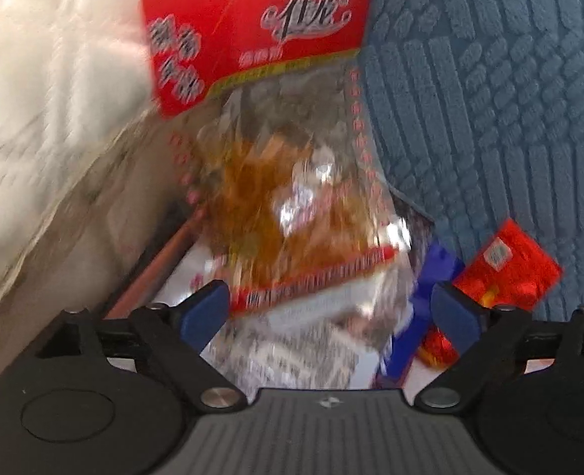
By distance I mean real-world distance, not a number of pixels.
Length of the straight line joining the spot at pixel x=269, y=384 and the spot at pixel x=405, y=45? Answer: 157 millimeters
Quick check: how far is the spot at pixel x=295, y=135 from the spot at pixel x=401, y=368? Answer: 131 millimeters
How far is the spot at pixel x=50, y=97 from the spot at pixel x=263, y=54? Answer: 79 millimeters
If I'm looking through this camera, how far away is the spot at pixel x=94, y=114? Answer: 94 millimeters
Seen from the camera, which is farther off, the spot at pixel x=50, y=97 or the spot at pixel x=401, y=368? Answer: the spot at pixel x=401, y=368
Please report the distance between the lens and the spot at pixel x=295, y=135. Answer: 155 millimeters
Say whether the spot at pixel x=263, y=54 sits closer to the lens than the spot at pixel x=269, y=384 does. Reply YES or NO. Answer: YES
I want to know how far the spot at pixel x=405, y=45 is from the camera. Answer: 137 millimeters
